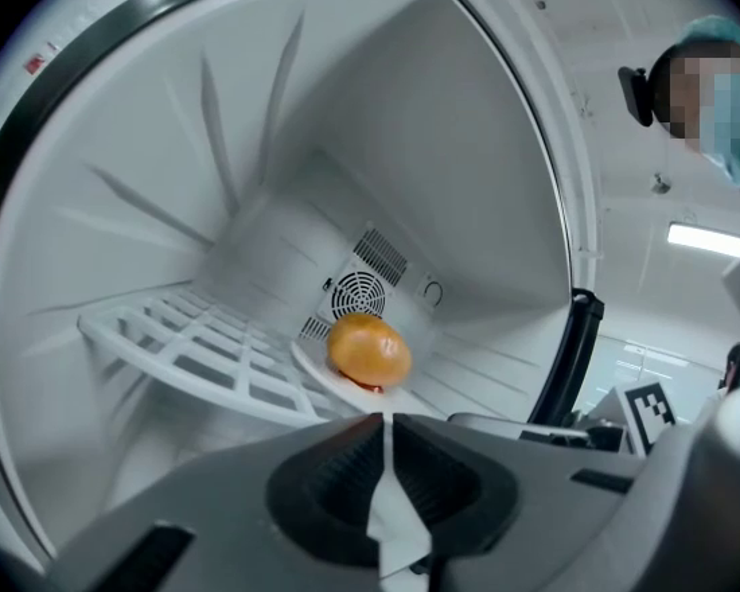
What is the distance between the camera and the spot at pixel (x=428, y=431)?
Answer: ~7.6 centimetres
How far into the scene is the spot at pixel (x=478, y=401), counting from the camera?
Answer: ~24.4 centimetres
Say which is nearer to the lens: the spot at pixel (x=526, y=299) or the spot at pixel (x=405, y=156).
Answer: The spot at pixel (x=405, y=156)
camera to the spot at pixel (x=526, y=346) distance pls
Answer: ~23.5 centimetres
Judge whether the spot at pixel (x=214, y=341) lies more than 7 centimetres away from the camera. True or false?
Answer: True
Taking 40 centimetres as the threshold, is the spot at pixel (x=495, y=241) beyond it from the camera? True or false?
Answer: False
